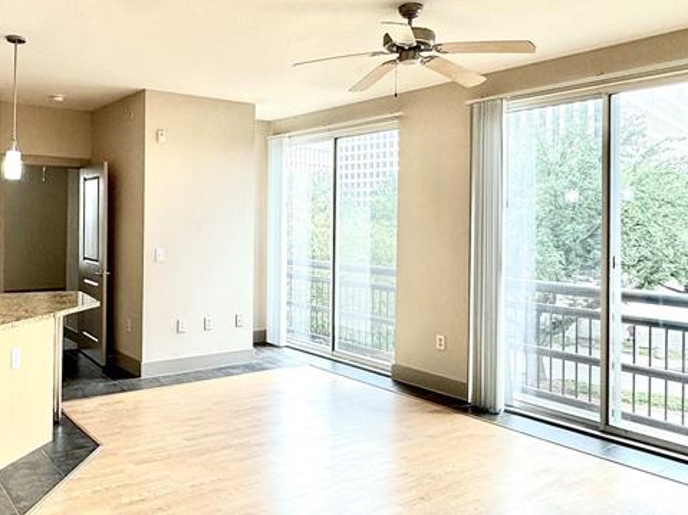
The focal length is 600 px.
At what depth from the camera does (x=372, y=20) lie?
3.85m

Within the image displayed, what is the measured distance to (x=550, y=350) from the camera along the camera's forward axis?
5517 mm

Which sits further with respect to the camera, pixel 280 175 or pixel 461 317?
pixel 280 175

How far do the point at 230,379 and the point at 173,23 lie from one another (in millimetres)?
3453

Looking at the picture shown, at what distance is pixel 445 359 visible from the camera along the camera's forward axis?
233 inches

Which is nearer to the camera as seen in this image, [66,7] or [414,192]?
[66,7]

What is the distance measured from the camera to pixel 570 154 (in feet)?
17.3

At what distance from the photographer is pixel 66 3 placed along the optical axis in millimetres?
3157

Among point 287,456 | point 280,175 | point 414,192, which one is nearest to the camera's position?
point 287,456

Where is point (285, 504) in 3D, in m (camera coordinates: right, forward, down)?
(-0.37, 3.38, 1.34)

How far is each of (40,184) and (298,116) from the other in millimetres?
3608

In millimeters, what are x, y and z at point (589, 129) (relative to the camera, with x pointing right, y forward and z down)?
(1762, 5153, -1006)

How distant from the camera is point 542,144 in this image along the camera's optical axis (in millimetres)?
5443

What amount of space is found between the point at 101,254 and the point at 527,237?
4023 millimetres

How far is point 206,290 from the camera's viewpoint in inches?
241

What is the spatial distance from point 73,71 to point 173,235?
1885 mm

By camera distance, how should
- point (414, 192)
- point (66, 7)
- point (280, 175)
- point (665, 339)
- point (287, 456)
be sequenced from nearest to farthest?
point (66, 7), point (287, 456), point (665, 339), point (414, 192), point (280, 175)

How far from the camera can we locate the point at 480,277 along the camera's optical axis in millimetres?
5588

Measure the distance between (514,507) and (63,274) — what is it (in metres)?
6.33

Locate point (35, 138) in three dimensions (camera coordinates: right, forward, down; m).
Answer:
(-3.40, 5.90, -1.31)

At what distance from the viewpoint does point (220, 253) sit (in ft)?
20.4

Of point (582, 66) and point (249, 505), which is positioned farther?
point (582, 66)

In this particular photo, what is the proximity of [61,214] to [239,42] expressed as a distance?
485cm
